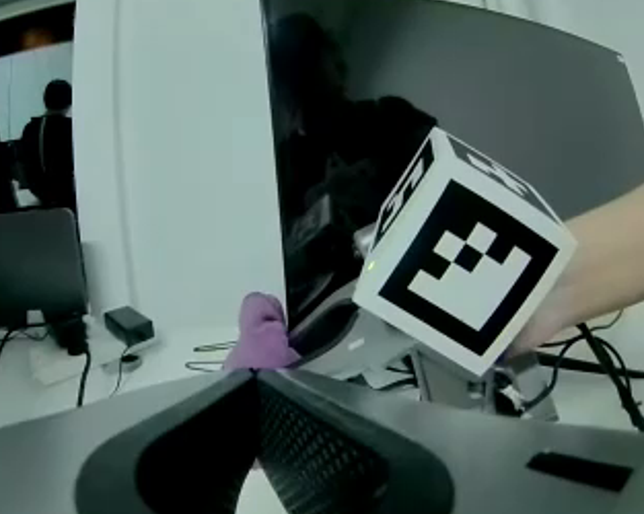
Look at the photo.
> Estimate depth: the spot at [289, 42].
24.8 cm
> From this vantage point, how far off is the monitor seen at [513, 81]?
31.1 cm
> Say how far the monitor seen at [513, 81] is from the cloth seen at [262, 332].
38.2 cm
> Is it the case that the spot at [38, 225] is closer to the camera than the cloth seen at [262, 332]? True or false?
false
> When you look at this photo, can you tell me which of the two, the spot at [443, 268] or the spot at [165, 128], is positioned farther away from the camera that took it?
the spot at [165, 128]
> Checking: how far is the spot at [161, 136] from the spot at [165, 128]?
2.0 cm
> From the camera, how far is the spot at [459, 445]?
6.7 cm
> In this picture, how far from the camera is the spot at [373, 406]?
8.8 cm
